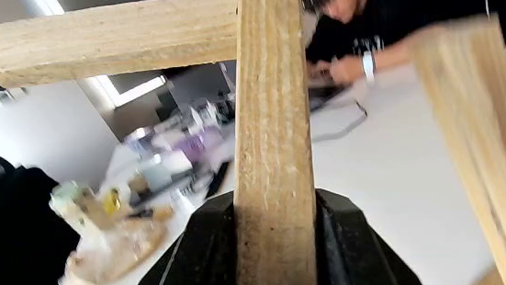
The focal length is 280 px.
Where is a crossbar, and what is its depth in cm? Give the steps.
Position in the image: (105, 33)
Opposite edges: (98, 7), (107, 73)
Size in pixels = sqrt((107 - 98)^2 + (73 - 7)^2) = 67 px
Actual size ≈ 2.9 cm
Depth = focal length * actual size / size in pixels = 280 * 2.9 / 67 = 12.1 cm
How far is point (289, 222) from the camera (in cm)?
7.8
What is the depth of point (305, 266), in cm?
7.4
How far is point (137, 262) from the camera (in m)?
0.534
